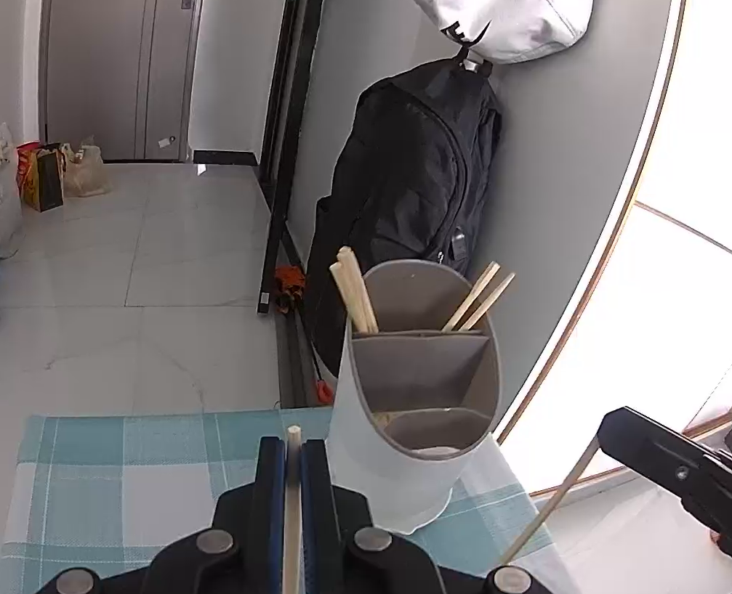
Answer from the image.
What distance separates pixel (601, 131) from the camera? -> Roughly 39.4 centimeters.
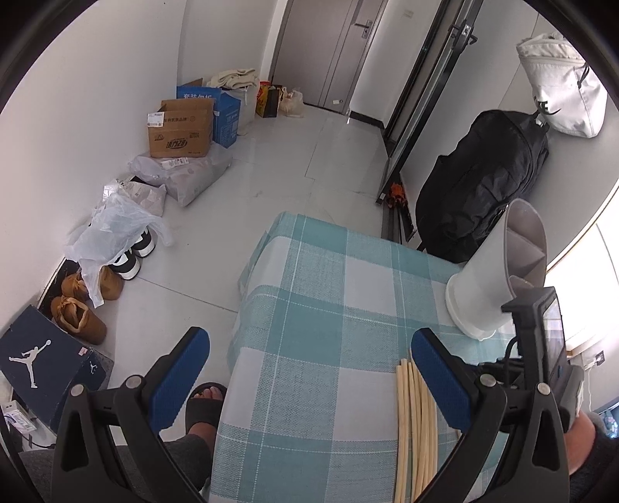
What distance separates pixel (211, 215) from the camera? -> Roughly 84.6 centimeters.
